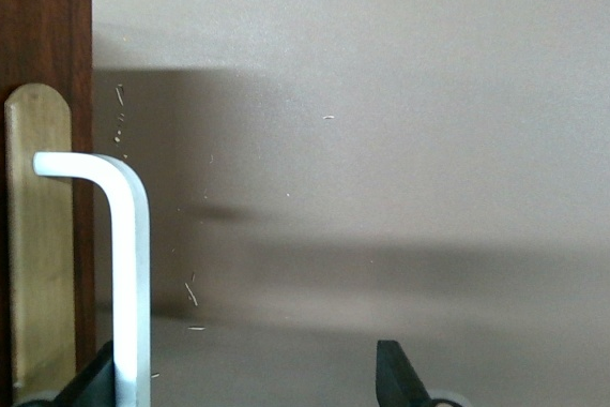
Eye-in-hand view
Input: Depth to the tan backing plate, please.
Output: 13.8 centimeters
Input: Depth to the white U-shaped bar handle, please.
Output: 12.7 centimeters
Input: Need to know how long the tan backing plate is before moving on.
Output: 10.5 centimeters
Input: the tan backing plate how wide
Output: 2.2 centimeters
